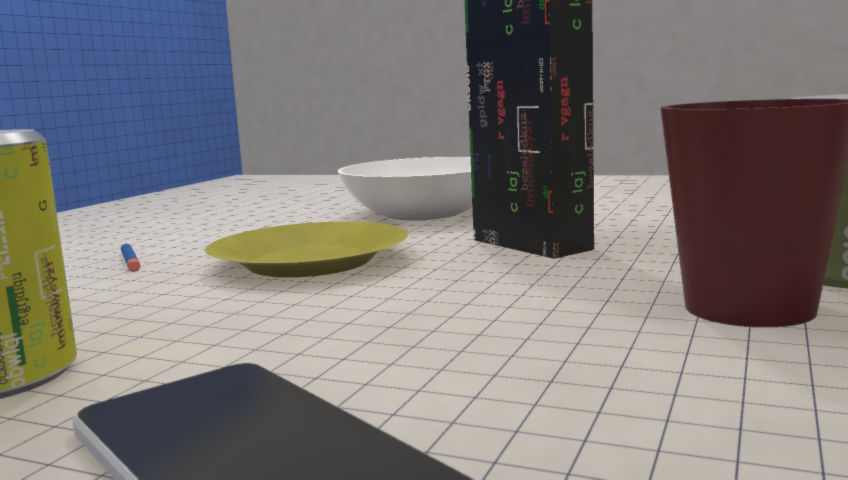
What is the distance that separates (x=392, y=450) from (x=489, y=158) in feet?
1.155

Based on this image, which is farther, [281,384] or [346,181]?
[346,181]

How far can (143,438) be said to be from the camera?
10.57 inches

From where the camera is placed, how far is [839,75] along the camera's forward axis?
2.881 metres

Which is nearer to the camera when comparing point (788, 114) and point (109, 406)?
point (109, 406)

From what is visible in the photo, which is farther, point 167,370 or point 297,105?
point 297,105

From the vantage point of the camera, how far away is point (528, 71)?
0.524 metres

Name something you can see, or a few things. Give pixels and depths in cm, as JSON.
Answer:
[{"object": "pen", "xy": [130, 257], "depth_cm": 56.8}, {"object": "cup", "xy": [755, 204], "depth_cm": 35.5}]

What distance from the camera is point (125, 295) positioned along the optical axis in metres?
0.494

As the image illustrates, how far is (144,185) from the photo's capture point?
3.242 ft

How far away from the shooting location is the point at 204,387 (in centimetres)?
31.2

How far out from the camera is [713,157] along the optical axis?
35.9cm

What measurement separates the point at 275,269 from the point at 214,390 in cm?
20.8

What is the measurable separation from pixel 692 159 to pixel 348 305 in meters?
0.200

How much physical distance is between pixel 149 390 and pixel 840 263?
0.354 meters

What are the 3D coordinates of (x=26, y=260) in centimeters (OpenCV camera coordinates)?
(-16.8, 0.9, 33.2)

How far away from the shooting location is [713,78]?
311.8cm

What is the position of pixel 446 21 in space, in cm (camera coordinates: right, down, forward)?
(10.6, -103.0, 371.0)
